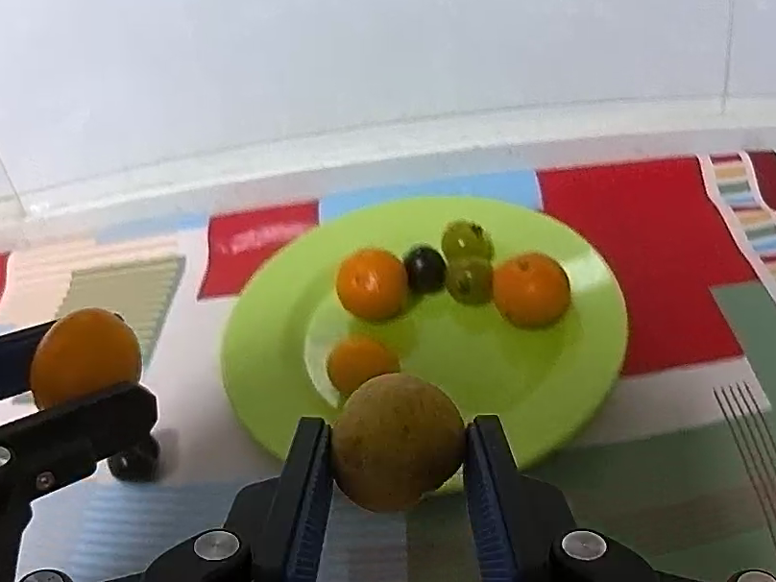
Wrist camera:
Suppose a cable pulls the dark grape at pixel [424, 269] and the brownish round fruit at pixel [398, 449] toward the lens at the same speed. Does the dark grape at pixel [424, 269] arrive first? No.
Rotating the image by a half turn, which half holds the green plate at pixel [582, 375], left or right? Left.
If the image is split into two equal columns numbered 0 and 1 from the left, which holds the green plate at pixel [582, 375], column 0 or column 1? Column 1.
